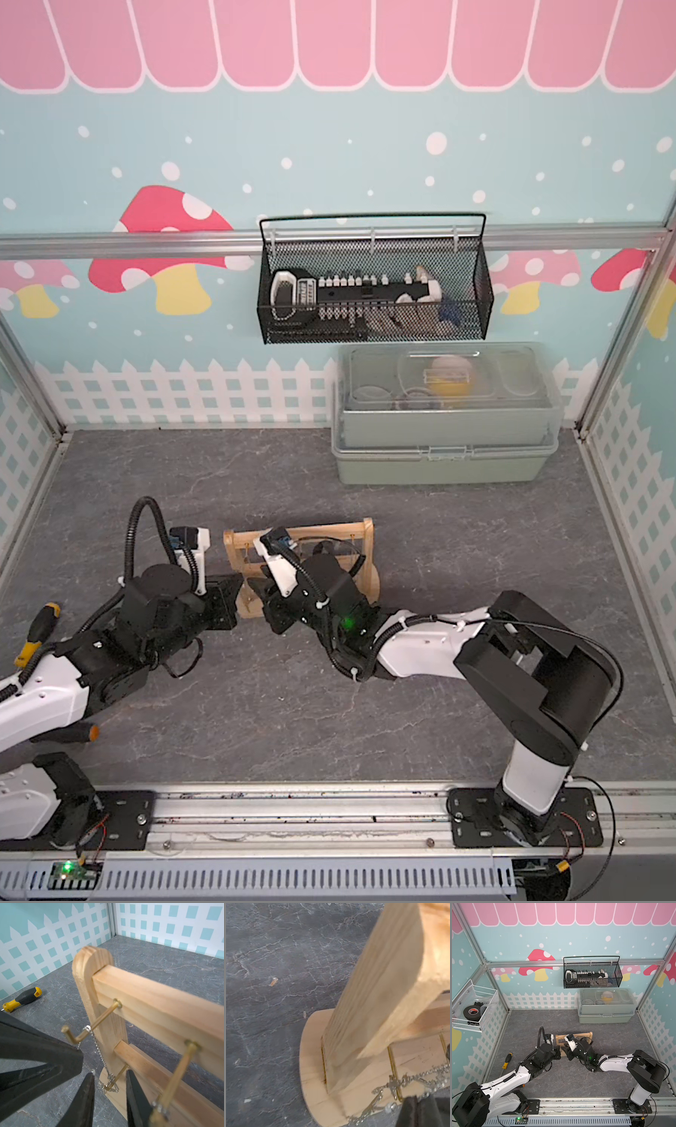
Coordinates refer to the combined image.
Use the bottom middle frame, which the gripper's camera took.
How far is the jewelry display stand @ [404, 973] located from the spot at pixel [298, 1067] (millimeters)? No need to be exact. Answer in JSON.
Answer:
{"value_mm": 181}
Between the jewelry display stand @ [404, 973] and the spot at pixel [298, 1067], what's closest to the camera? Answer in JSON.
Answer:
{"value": "jewelry display stand @ [404, 973]"}
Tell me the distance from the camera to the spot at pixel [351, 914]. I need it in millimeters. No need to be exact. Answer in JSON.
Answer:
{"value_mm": 286}
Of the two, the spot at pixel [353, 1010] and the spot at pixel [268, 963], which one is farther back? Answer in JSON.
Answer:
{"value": "spot at pixel [268, 963]"}
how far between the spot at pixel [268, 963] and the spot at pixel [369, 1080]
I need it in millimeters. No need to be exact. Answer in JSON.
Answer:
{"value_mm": 135}
